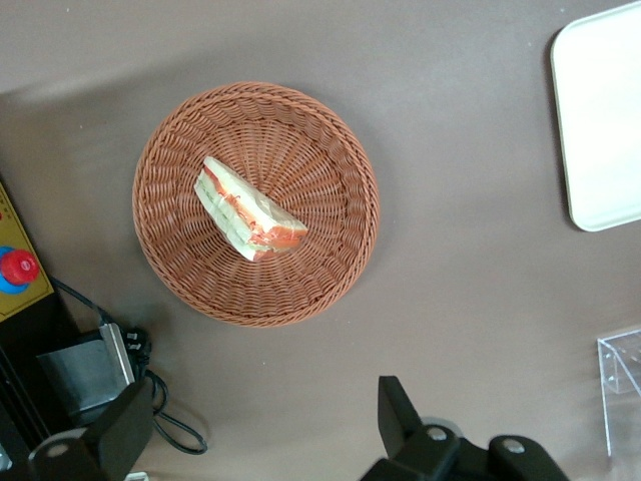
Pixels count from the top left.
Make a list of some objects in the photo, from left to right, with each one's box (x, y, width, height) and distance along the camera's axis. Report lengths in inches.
1. red emergency stop button: [0, 250, 39, 36], 18.5 in
2. brown wicker basket: [133, 82, 246, 245], 19.0 in
3. sandwich: [194, 156, 114, 106], 15.7 in
4. white tray: [551, 1, 90, 230], 18.7 in
5. clear acrylic box: [597, 328, 44, 136], 22.9 in

